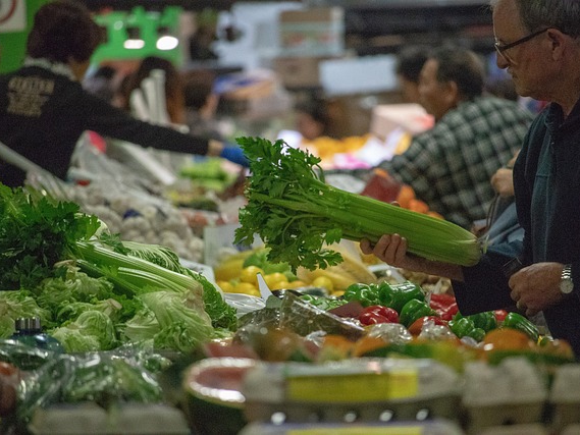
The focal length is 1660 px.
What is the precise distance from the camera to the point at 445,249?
5999 millimetres

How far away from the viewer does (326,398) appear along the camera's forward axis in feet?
11.5

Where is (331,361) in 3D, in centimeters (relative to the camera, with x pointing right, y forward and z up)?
(10, 393, -34)

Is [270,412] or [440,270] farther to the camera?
[440,270]

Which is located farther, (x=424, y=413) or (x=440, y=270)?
(x=440, y=270)

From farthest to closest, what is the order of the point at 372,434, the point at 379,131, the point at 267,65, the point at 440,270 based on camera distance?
the point at 267,65, the point at 379,131, the point at 440,270, the point at 372,434

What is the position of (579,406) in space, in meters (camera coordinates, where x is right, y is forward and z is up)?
(0.64, 3.66, -0.42)

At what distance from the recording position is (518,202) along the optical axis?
6.29 metres

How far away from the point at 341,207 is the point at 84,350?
1.05m

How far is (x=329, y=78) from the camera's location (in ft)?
81.1

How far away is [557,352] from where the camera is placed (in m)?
4.09

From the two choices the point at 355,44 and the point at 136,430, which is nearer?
the point at 136,430

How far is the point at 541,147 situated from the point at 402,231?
59 cm

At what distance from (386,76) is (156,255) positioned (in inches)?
720

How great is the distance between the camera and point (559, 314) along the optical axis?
18.8 ft

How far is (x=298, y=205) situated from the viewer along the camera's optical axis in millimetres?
5858

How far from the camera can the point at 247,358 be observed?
4193 mm

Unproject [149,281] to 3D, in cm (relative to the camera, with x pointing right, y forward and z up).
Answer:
(-58, 678, -26)

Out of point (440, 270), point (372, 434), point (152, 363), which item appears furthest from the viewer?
point (440, 270)

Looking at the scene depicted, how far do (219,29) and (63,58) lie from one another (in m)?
13.7

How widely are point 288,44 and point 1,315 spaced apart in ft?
54.4

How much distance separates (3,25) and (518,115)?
13.0 ft

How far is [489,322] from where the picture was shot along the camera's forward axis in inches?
262
